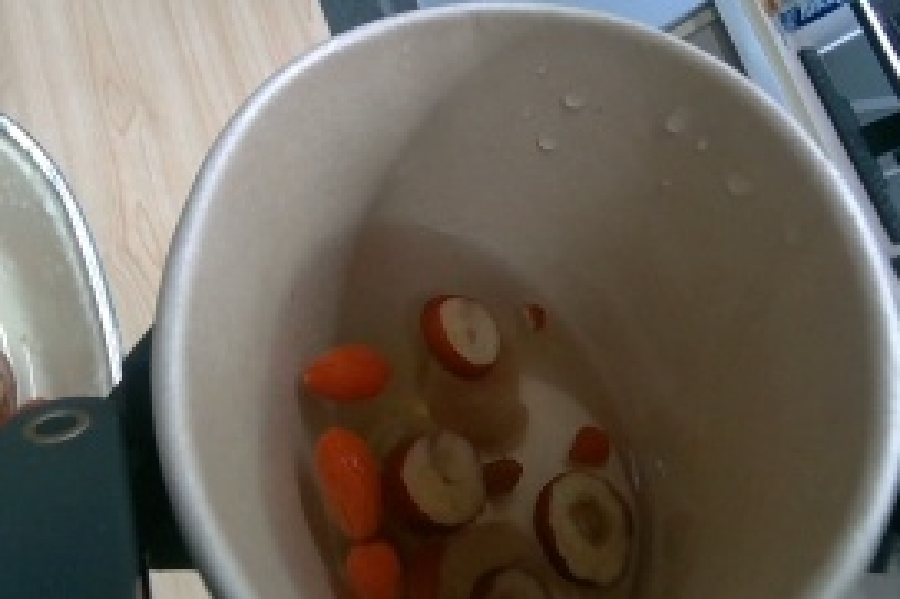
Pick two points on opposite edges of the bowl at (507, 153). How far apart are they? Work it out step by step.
Real span ≈ 7.4 cm
Edges: (160, 317), (895, 317)
Apparent span = 895 - 160 = 735 px
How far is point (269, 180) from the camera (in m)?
0.09
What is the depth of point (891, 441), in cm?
6.7
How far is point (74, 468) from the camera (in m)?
0.06
